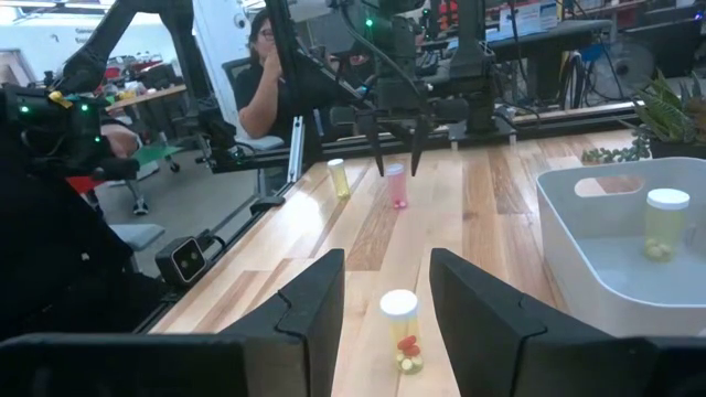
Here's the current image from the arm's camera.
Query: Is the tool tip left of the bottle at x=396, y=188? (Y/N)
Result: Y
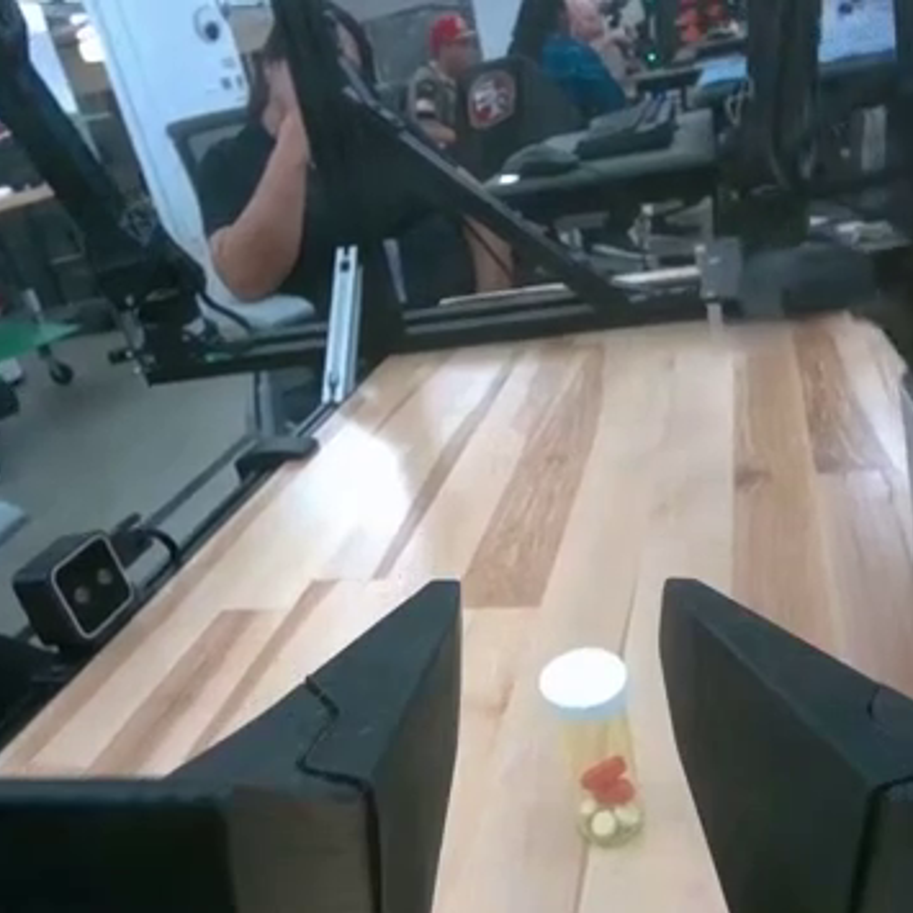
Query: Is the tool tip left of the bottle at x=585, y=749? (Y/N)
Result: Y
